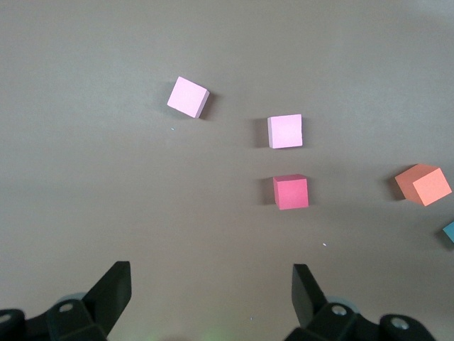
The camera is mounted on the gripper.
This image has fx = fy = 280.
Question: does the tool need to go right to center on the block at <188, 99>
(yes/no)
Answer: No

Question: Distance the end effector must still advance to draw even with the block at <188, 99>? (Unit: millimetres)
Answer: 384

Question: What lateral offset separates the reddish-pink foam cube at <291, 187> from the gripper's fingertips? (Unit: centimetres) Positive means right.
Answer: +13.6

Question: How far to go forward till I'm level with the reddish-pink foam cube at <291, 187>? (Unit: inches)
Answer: 15.7

